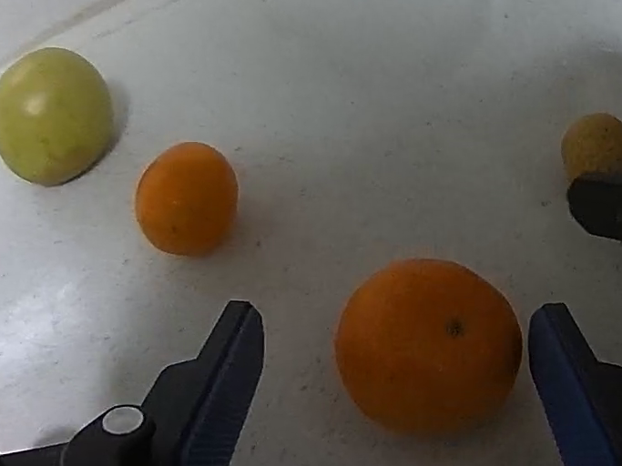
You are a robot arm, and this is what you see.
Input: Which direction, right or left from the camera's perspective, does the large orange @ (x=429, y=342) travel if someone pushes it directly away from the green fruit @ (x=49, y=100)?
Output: Right.
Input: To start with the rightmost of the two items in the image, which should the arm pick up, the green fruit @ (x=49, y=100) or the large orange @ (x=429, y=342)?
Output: The large orange.
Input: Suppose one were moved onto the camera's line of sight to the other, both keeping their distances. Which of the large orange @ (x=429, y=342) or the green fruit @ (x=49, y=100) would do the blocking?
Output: The large orange.
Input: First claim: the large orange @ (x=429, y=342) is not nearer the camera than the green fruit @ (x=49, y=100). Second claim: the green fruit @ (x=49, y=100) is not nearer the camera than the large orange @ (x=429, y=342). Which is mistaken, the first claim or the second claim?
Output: The first claim.
